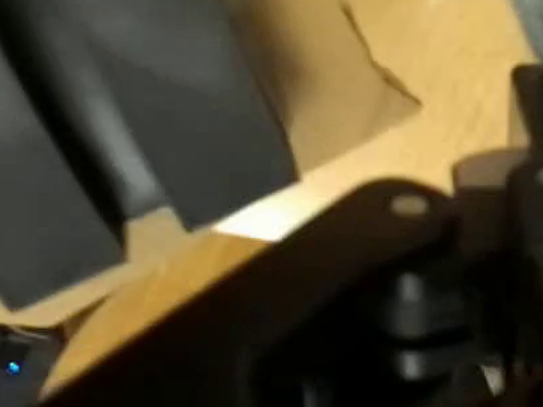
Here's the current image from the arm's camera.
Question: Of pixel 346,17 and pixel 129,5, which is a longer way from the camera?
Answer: pixel 346,17

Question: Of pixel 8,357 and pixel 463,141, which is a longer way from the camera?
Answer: pixel 8,357

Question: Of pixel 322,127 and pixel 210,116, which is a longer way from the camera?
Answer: pixel 322,127

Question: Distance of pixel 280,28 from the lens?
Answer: approximately 19.6 cm

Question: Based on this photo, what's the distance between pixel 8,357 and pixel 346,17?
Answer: approximately 153.6 cm

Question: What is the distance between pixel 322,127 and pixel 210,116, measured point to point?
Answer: approximately 3.8 cm

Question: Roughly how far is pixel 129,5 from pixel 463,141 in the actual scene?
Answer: approximately 15.3 cm

